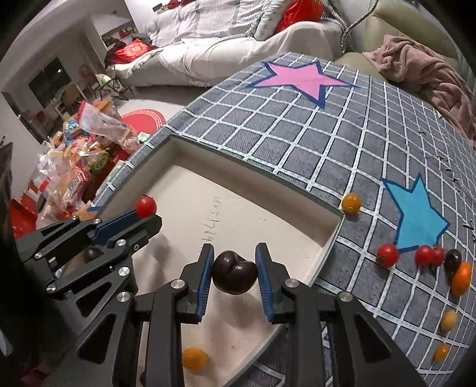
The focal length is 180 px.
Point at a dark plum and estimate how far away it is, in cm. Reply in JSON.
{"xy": [234, 272], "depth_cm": 9.9}
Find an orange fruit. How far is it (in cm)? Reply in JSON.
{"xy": [194, 358], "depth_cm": 10.0}
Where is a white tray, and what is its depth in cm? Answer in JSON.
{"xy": [324, 238], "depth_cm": 14.0}
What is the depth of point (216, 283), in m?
0.104
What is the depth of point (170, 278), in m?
0.151
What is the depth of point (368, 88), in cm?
24.5
